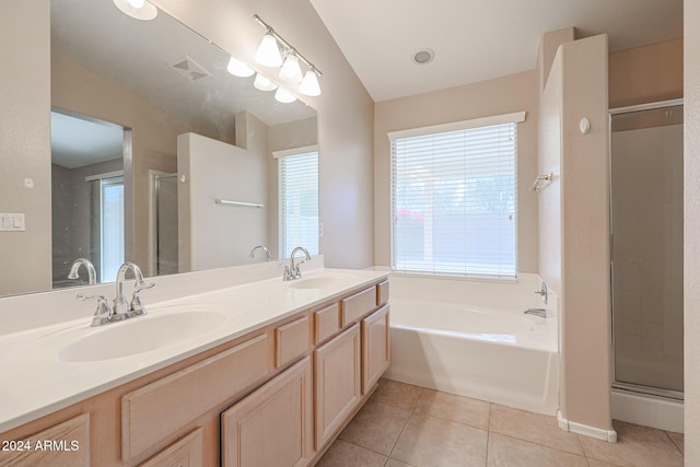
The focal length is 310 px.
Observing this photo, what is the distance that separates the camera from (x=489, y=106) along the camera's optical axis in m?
2.77

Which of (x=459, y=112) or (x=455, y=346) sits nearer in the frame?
(x=455, y=346)

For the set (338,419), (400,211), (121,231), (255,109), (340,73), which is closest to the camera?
(121,231)

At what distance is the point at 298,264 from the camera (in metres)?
2.05

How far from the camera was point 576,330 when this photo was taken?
1674 mm

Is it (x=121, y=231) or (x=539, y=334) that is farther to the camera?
(x=539, y=334)

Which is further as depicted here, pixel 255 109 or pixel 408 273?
pixel 408 273

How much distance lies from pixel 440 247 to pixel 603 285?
145 centimetres

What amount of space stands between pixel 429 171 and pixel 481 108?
71 cm

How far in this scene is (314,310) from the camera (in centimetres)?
130

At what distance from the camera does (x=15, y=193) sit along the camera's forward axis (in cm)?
92

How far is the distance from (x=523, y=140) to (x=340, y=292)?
2226 millimetres

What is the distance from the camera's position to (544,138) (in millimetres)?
2268

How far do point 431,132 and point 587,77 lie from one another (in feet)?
4.73

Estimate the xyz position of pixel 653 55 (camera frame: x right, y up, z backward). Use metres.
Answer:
(2.22, 1.30, -2.23)

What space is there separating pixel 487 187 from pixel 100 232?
2.77 m

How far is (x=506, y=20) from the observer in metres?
2.21

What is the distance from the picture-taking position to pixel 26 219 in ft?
3.10

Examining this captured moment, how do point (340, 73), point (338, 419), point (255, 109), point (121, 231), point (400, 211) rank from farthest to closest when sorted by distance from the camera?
point (400, 211)
point (340, 73)
point (255, 109)
point (338, 419)
point (121, 231)

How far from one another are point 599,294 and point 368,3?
7.96 feet

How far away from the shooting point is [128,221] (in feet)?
3.92

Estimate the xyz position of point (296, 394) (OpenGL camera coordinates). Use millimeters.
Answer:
(-203, -616, -1170)

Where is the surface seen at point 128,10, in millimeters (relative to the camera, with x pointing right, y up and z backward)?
(-902, 909, -1244)
